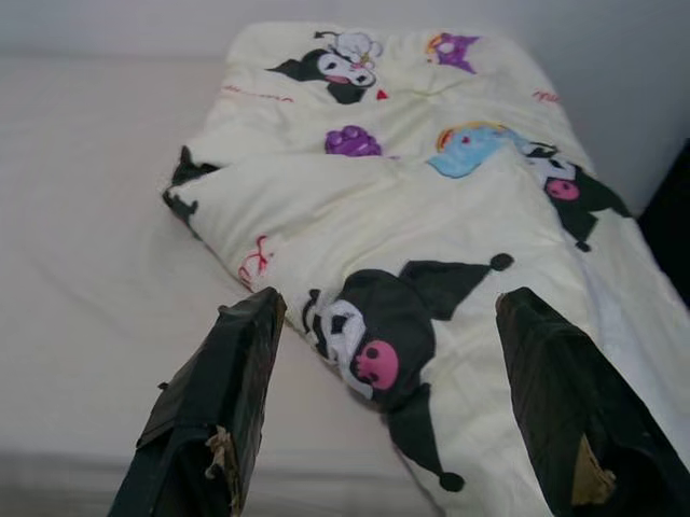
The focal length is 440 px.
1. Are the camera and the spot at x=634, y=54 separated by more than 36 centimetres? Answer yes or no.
Yes.
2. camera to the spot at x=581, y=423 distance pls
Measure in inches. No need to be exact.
3 inches.
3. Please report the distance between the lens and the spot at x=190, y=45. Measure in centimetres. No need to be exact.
93 centimetres.
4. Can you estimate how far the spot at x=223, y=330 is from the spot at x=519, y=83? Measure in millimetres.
835 millimetres.
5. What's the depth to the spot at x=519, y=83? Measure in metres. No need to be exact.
0.78 metres.
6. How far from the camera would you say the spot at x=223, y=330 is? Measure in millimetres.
81 millimetres.
